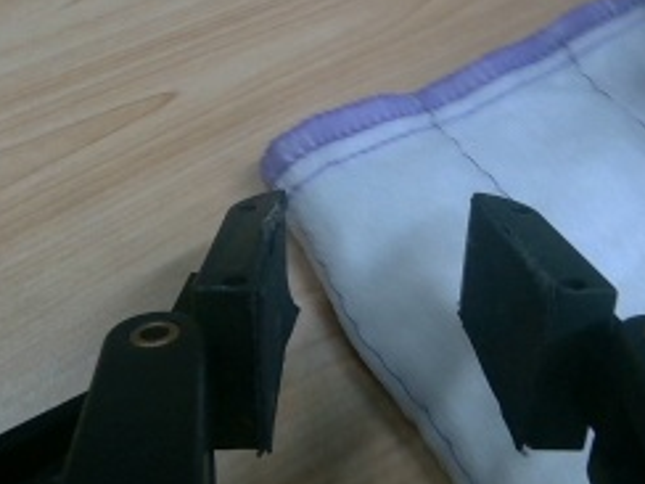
Give the depth of the point at x=25, y=167 relative to the camera. Tell me briefly.

Roughly 13.5 cm.

Judge whether the point at x=485, y=398 lies more than 20 cm away from the camera.

No.

In terms of distance from the camera, does the point at x=495, y=265 exceed the point at x=392, y=382?

No.

What is the distance between the point at x=294, y=157 and the point at x=165, y=231, measured point to point? Tell me briefly.

About 3.4 cm apart.

Please report the distance between the lens and the point at x=294, y=157. Tell me briefly.

Its depth is about 12.5 cm.

